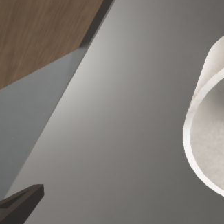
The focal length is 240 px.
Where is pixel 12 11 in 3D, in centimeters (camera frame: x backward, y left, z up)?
(-51.6, 20.0, 20.5)

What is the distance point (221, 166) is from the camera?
119 mm

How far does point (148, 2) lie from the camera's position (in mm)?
176

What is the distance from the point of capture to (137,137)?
23.6cm

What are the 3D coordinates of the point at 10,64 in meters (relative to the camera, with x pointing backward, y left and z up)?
(-0.660, 0.260, 0.124)

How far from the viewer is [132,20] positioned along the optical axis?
18.6cm

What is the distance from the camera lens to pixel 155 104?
0.213 metres

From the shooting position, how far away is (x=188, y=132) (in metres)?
0.099

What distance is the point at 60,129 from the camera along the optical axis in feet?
0.862

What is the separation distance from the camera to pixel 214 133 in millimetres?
136

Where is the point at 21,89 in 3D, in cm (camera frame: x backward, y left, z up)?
(-132.2, 46.6, 12.0)

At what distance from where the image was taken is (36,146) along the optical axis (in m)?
0.286
